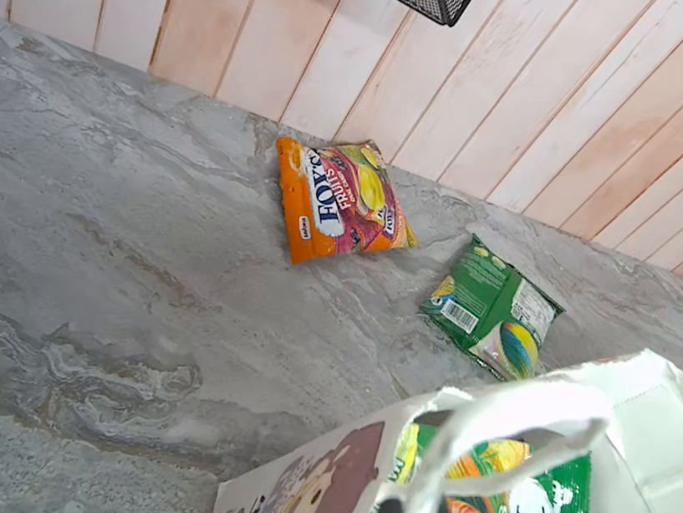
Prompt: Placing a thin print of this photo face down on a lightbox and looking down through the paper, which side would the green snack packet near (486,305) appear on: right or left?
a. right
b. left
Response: b

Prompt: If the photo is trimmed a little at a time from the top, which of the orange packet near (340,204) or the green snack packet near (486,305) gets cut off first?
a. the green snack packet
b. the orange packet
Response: b

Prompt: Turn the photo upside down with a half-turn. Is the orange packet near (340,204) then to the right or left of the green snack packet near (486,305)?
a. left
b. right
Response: b

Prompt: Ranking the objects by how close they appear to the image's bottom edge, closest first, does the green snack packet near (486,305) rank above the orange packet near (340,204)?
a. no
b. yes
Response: b

